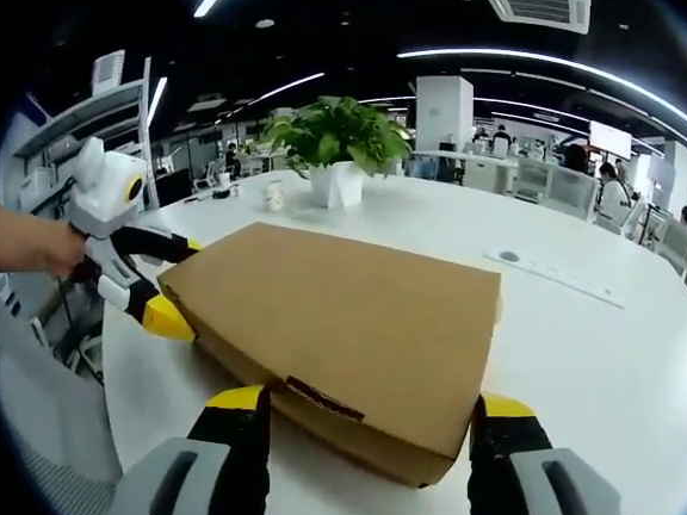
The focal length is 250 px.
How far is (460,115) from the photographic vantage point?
166.16 inches

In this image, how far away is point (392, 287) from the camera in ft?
0.500

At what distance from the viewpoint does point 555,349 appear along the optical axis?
0.190m

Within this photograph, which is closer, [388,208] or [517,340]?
[517,340]

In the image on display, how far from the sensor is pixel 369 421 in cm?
7.9

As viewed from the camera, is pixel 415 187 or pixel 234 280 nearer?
pixel 234 280

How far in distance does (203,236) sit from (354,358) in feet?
2.018

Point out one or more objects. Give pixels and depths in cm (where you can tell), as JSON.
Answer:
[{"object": "potted green plant", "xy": [340, 134], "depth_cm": 55.9}, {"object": "white table", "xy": [596, 349]}, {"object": "brown cardboard shoe box", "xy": [346, 315], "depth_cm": 13.4}, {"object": "round table fitting", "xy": [509, 255], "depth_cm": 38.7}]

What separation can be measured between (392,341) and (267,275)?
0.106 m

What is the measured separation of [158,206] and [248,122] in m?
5.600

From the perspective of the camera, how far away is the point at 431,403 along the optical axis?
82 mm

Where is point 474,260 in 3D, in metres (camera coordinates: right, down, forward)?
(0.216, 0.003, 0.379)

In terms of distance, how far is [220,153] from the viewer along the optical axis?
18.622 feet

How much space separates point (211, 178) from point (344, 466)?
5215 mm

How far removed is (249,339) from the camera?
124 millimetres

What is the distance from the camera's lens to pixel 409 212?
2.011ft

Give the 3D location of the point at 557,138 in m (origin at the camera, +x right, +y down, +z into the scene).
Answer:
(5.148, -3.132, 4.030)

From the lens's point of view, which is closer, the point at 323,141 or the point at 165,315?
the point at 165,315
